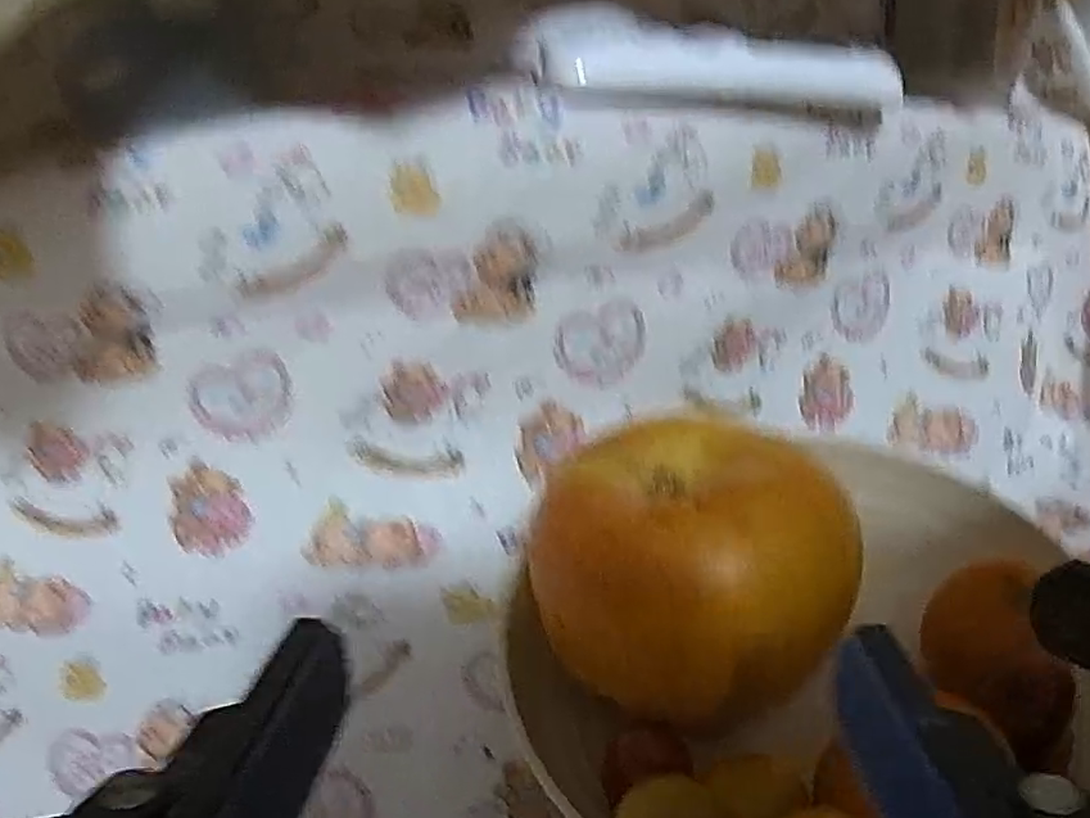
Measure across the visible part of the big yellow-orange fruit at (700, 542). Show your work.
Actual span ≈ 7.8 cm
Edge pixels: (637, 717), (743, 426)
Span in the image = √((743 - 637)² + (717 - 426)²) = 310 px
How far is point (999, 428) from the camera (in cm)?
36.3
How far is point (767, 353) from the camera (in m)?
0.333
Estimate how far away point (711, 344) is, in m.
0.316
